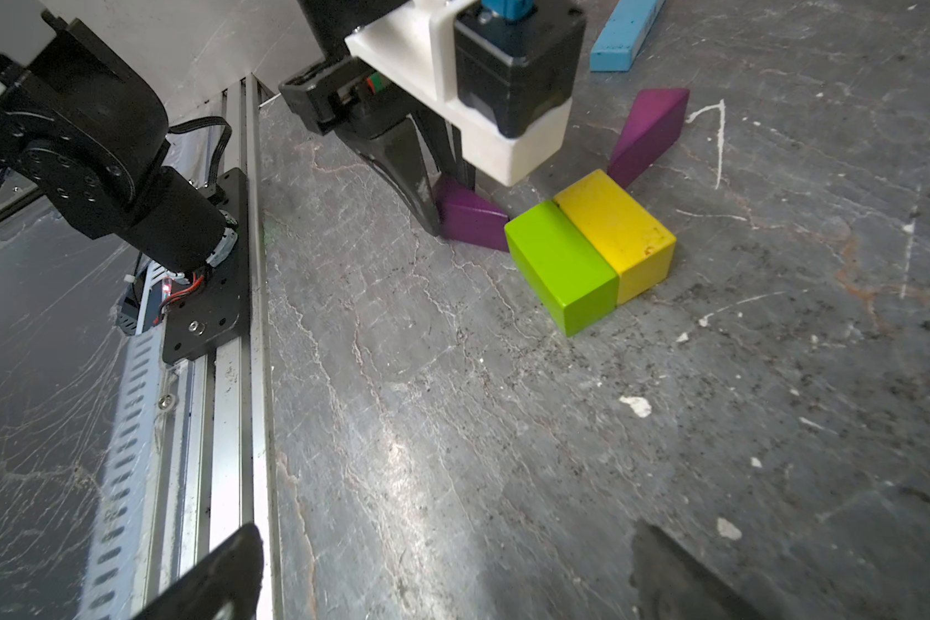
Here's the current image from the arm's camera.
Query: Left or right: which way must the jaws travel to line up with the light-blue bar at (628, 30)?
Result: right
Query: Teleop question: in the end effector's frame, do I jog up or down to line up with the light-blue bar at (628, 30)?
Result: up
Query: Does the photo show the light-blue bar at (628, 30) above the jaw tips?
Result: yes
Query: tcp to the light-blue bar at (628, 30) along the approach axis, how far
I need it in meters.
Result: 0.269
